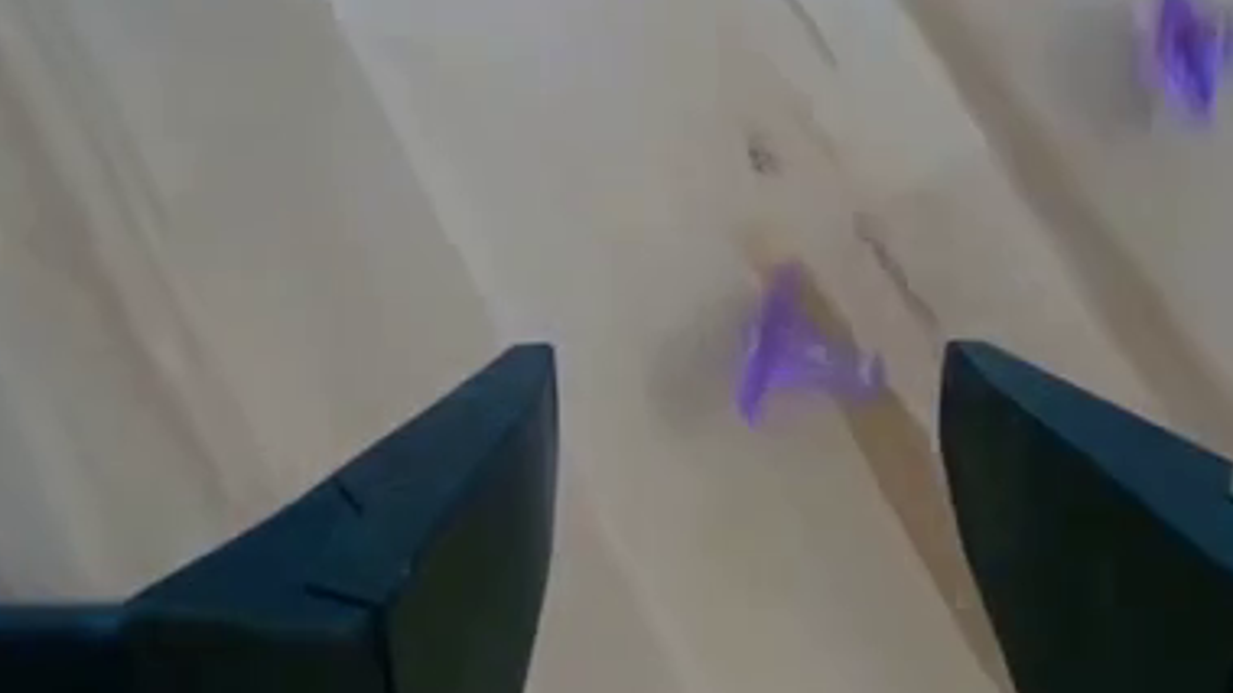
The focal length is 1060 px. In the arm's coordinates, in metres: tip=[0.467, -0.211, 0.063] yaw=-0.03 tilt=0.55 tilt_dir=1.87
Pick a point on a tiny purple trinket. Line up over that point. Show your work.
Tiny purple trinket: at (798, 362)
Spot straight below the gripper: (808, 380)
Gap right in the picture ≈ -0.001 m
Gap up in the picture ≈ 0.003 m
Picture right, in the arm's axes = (cos(yaw), sin(yaw)) = (cos(-0.03), sin(-0.03)) = (1.000, -0.030)
Picture up, in the arm's axes = (-sin(yaw), cos(yaw)) = (0.030, 1.000)
Move = gap right × picture right + gap up × picture up = -0.001 × (1.000, -0.030) + 0.003 × (0.030, 1.000) = (-0.001, 0.003) m
New position = tip + move = (0.467, -0.211) + (-0.001, 0.003) = (0.466, -0.208) m
Distance to move = √((-0.001)² + 0.003²) = 0.003 m
Already lined up (within 0.02 m)? 0.003 < 0.02, so yes
